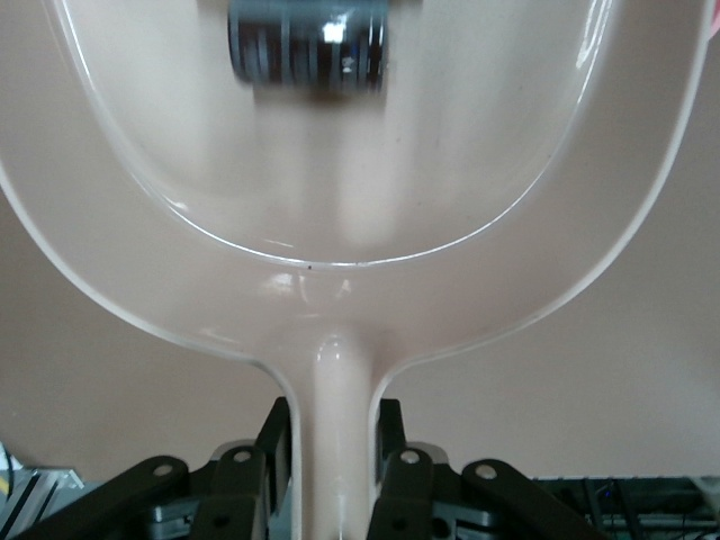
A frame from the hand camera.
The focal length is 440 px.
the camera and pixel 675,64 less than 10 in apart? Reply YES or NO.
YES
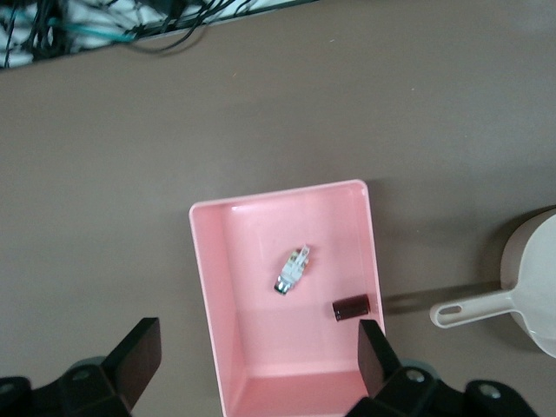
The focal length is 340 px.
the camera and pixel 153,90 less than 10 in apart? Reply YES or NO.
NO
